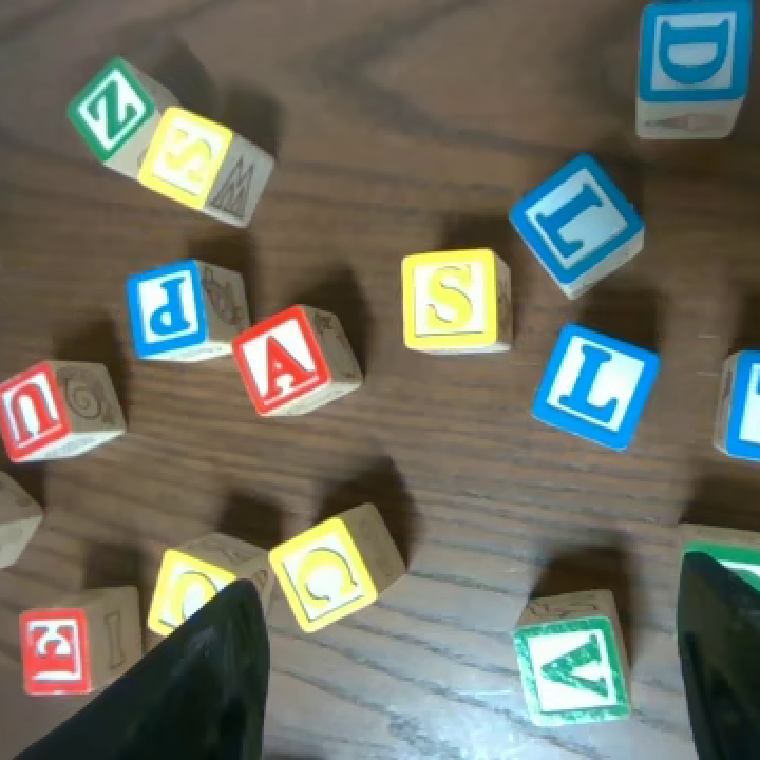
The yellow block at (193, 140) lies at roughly 23.9 cm from the camera.
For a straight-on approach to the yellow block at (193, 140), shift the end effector 9.2 cm left and 4.7 cm up.
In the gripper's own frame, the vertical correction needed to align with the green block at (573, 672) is 9.1 cm down.
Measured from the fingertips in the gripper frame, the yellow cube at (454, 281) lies 0.0 cm right, 0.9 cm up and 13.5 cm forward.
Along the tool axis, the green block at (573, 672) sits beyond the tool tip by 7.5 cm.
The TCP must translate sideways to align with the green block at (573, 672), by 3.5 cm right.
